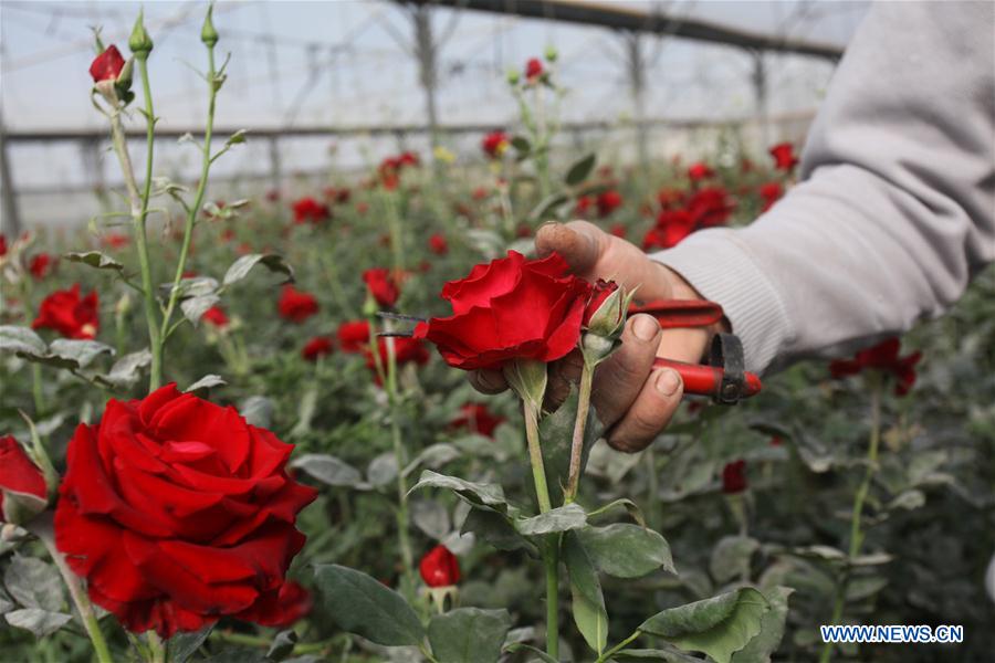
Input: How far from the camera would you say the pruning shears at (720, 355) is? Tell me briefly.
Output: Looks like 61.7cm.
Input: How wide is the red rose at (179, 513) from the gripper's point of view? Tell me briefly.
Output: Close to 8.3cm.
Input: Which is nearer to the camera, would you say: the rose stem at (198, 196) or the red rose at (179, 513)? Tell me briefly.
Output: Closer: the red rose
